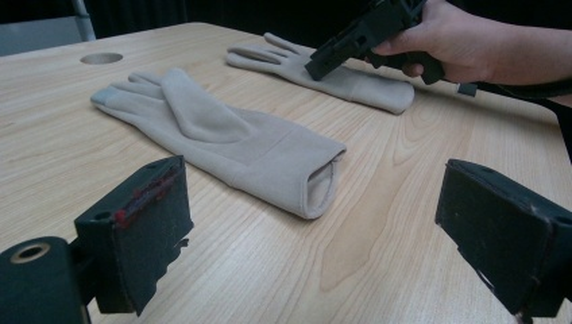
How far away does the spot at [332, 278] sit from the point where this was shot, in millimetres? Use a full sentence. The distance between the lens and the spot at [332, 278] is 149 millimetres.
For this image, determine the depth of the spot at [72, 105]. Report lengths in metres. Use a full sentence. Along the camera's viewing axis, the spot at [72, 105] is 0.276 metres out.
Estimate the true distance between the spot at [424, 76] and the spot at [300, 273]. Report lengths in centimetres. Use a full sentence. The vector from the spot at [424, 76] to the spot at [300, 273] has a length of 27.7 centimetres.
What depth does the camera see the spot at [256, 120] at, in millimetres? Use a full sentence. Relative to the camera, the spot at [256, 120] sits at a depth of 257 millimetres.
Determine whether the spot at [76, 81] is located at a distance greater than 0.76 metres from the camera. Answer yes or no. no
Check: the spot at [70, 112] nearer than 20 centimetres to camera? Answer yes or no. no
